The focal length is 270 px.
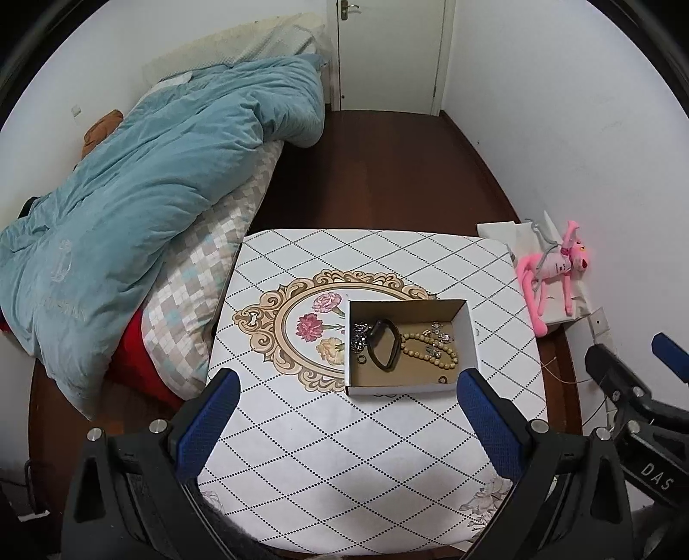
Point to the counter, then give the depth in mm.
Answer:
(345,452), 319 mm

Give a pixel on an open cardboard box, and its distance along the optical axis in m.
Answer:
[411, 347], 0.395 m

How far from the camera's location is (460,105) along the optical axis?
4.771 feet

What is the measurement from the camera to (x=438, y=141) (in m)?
1.604

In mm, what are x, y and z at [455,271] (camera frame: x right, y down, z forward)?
(206, -40, 471)

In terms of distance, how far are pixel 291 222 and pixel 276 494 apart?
1.081 metres

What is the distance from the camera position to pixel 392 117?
1807 millimetres

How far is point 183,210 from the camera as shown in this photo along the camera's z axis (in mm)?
412

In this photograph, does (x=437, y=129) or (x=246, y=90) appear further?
(x=437, y=129)

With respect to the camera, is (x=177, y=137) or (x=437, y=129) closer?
(x=177, y=137)

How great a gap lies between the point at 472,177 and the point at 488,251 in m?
1.174

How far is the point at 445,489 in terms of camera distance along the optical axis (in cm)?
28.2

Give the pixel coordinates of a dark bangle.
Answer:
(383, 348)

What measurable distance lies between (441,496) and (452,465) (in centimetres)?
5.0

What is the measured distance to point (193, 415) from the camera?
7.2 cm

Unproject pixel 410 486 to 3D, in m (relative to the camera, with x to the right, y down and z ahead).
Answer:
(0.088, 0.271, 0.289)

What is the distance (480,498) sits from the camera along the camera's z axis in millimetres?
266

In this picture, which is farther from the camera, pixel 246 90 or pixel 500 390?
pixel 246 90

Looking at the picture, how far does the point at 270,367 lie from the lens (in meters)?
0.384

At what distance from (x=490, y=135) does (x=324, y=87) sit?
1.352 meters
